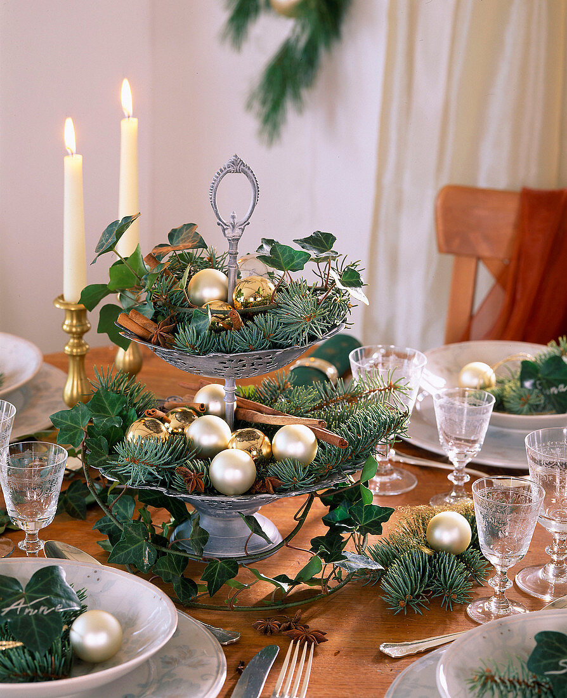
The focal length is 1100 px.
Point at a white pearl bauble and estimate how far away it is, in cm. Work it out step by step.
Location: (96, 636)
Opposite edges: (73, 649), (118, 622)
Span in the image = √((118 - 73)² + (649 - 622)²) = 52 px
True span ≈ 4.2 cm
Distance from the camera = focal length · true span / span in the image = 1100 · 4.2 / 52 = 88.8 cm
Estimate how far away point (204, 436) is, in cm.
102.7
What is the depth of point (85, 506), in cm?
115.0
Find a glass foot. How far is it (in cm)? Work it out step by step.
Location: (489, 611)
Opposite edges: (467, 612), (527, 609)
Span in the image = √((527 - 467)² + (612 - 609)²) = 60 px
True span ≈ 5.5 cm
Distance from the camera = focal length · true span / span in the image = 1100 · 5.5 / 60 = 100.8 cm
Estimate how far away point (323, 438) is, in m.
1.039
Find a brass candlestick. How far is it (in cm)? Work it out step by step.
Location: (75, 351)
Opposite edges: (72, 304), (75, 404)
Span in the image = √((75 - 72)² + (404 - 304)²) = 100 px
True span ≈ 11.7 cm
Distance from the camera = focal length · true span / span in the image = 1100 · 11.7 / 100 = 128.7 cm
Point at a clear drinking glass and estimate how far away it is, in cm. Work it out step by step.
Location: (406, 398)
Opposite edges: (389, 346), (393, 493)
Span in the image = √((393 - 389)² + (493 - 346)²) = 147 px
True span ≈ 16.8 cm
Distance from the camera = focal length · true span / span in the image = 1100 · 16.8 / 147 = 125.7 cm
